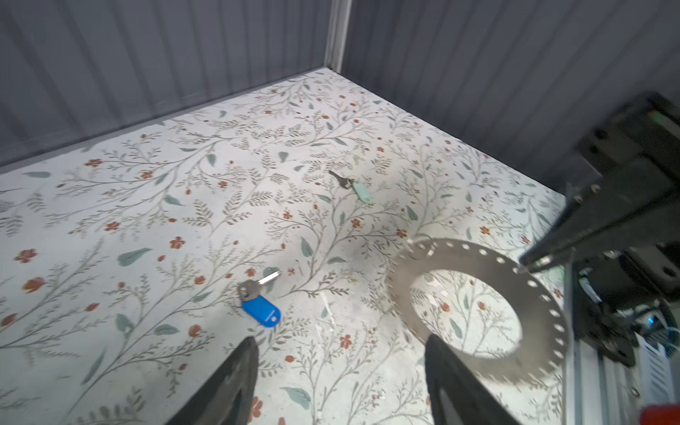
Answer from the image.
Prompt: Depth to the spot at (x=293, y=158), please.
(A) 30.8 cm
(B) 44.4 cm
Response: (B) 44.4 cm

Prompt: Which of the two, the spot at (x=228, y=219) or the spot at (x=355, y=38), is further from the camera?
(A) the spot at (x=228, y=219)
(B) the spot at (x=355, y=38)
Response: (B) the spot at (x=355, y=38)

Prompt: farther from camera: the spot at (x=616, y=392) or the spot at (x=272, y=119)?
(A) the spot at (x=272, y=119)
(B) the spot at (x=616, y=392)
Response: (A) the spot at (x=272, y=119)

Prompt: What is the depth value of the spot at (x=392, y=363)?
(A) 173.5 cm
(B) 26.4 cm
(C) 92.7 cm
(D) 49.5 cm
Response: (B) 26.4 cm

Prompt: From where this photo was taken, how far away is the spot at (x=107, y=272)?
(A) 26.6 cm
(B) 14.0 cm
Response: (A) 26.6 cm

